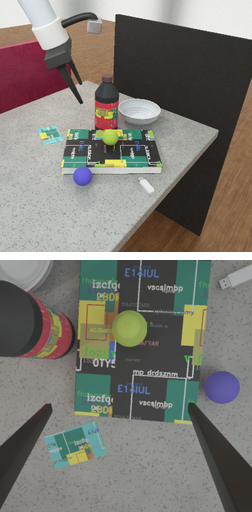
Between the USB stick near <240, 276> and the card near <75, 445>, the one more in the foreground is the USB stick.
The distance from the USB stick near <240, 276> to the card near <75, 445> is 326 mm.
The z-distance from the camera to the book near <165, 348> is 285 mm.
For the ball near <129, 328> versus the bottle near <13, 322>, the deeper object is the ball.
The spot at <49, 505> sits 348 mm from the camera.
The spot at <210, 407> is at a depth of 310 mm.
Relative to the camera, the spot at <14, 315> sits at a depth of 186 mm.
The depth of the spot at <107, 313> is 287 mm.
